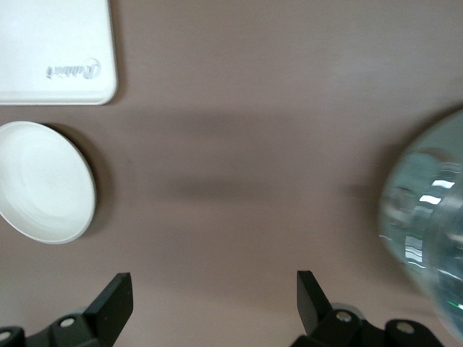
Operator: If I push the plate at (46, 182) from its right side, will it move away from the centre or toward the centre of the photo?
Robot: away from the centre
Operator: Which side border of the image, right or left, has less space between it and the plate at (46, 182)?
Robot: left
